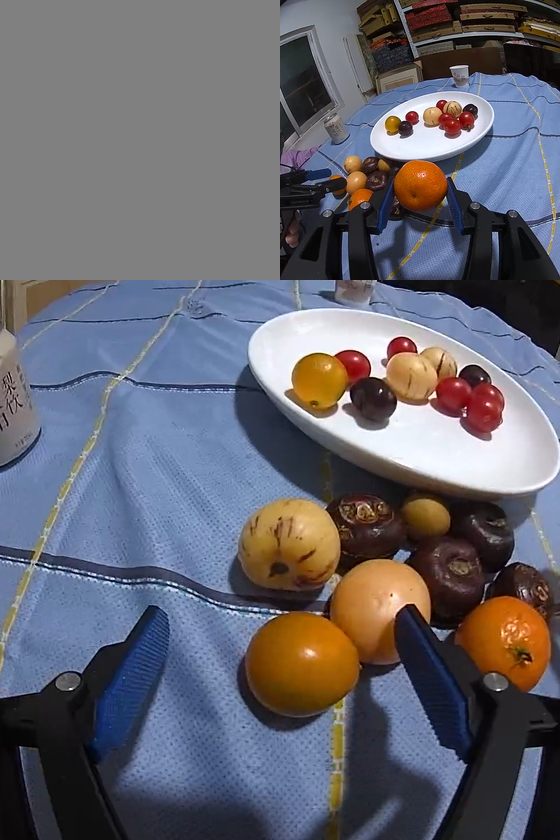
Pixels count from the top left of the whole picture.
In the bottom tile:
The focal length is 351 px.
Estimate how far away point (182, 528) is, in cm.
16.5
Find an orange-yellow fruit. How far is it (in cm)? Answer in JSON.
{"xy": [302, 664], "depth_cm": 10.3}
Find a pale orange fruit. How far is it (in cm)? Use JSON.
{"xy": [376, 602], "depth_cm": 12.6}
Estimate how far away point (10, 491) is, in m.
0.172
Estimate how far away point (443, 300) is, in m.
0.548
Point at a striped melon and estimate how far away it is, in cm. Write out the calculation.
Position in the image: (288, 545)
Endpoints: (238, 545), (340, 545)
Size in pixels = 340 - 238 = 102 px
Actual size ≈ 4.1 cm
Depth = focal length * actual size / size in pixels = 351 * 4.1 / 102 = 14.1 cm
